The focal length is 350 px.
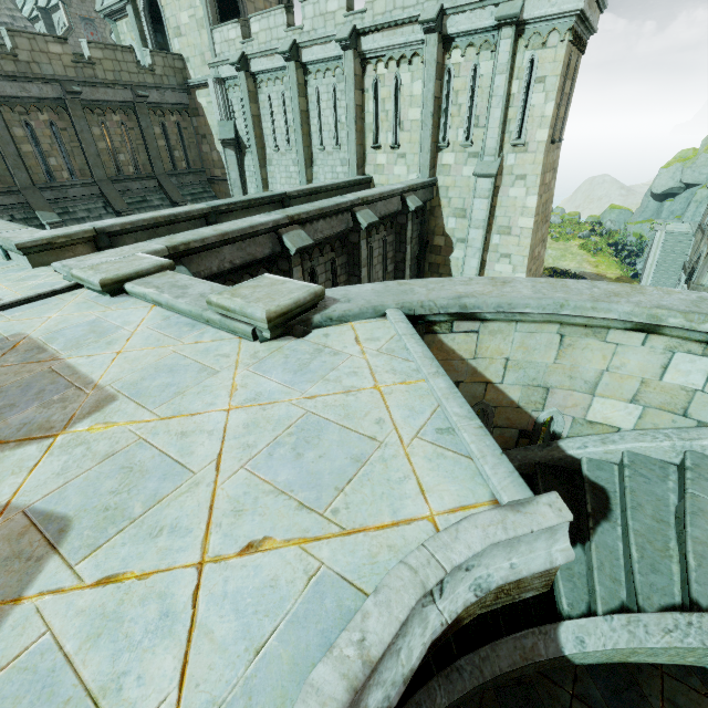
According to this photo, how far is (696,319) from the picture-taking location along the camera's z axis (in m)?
3.63

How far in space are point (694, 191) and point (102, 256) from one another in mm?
49052

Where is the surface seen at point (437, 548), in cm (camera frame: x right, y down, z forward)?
(42, 97, 176)

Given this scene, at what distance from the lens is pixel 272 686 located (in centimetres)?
139

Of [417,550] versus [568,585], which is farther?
[568,585]

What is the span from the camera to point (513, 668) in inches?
134

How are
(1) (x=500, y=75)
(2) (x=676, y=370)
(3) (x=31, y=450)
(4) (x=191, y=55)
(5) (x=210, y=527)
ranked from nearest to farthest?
1. (5) (x=210, y=527)
2. (3) (x=31, y=450)
3. (2) (x=676, y=370)
4. (1) (x=500, y=75)
5. (4) (x=191, y=55)

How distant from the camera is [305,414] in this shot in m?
2.75

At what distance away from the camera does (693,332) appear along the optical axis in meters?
3.75

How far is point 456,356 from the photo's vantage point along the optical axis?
15.5ft

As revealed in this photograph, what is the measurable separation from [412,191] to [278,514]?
45.7 ft

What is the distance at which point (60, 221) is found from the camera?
1620 centimetres

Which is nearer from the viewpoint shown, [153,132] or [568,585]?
[568,585]

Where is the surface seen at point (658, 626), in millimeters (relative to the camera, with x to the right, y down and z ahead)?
(2312, 2069, 2686)

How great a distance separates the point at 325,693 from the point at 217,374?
98.9 inches

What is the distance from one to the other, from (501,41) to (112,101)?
18.3 m

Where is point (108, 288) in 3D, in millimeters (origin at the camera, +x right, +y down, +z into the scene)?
(-3418, -918, 4938)

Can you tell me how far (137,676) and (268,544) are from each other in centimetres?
68

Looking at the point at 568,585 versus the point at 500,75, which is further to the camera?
the point at 500,75

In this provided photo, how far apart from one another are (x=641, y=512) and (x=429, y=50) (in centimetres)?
1556

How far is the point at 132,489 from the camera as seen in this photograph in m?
2.21

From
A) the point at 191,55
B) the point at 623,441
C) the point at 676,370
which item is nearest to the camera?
the point at 676,370

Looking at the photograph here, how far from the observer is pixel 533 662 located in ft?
10.8
